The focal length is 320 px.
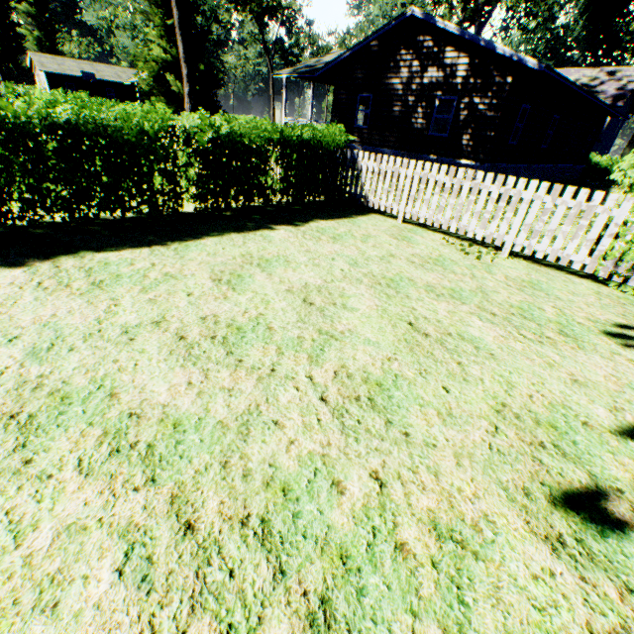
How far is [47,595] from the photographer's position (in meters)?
1.40

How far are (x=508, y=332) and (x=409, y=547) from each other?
9.54ft

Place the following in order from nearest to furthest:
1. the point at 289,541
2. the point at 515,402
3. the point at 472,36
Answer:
the point at 289,541 < the point at 515,402 < the point at 472,36

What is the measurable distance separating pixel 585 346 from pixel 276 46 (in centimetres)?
6706

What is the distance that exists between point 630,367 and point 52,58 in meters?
69.9

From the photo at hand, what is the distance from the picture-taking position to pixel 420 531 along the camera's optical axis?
5.82ft

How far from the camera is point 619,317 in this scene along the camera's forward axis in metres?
4.39

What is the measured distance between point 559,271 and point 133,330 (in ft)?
22.5

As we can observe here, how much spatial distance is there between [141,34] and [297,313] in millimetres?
80078

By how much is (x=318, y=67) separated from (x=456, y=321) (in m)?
22.8

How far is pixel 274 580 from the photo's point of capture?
152 centimetres

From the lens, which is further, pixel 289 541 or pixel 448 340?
pixel 448 340

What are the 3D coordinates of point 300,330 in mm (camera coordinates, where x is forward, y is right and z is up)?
(3373, -174, -142)

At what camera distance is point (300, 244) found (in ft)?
18.9

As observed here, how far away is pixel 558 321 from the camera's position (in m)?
4.11

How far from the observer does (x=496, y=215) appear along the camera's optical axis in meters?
6.17

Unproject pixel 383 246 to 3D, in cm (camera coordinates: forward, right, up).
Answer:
(612, 129, 137)

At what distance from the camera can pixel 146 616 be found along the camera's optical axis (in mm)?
1372

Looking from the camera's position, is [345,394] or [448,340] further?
[448,340]

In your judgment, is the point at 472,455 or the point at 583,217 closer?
the point at 472,455

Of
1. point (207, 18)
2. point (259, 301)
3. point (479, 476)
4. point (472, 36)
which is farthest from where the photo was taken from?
point (207, 18)

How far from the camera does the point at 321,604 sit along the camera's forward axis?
1461 millimetres

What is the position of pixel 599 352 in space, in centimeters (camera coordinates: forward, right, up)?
(357, 318, -40)
